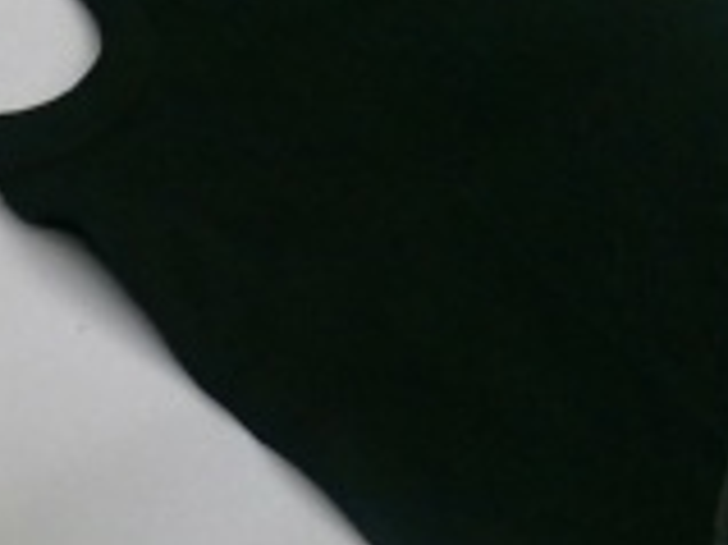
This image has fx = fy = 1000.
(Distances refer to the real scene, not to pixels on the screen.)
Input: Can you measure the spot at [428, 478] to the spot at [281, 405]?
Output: 1.4 inches
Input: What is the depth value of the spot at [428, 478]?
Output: 8.8 inches
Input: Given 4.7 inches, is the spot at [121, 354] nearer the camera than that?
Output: no
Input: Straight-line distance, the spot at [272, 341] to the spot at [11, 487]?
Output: 2.8 inches
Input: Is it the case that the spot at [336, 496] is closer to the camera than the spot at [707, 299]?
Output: yes
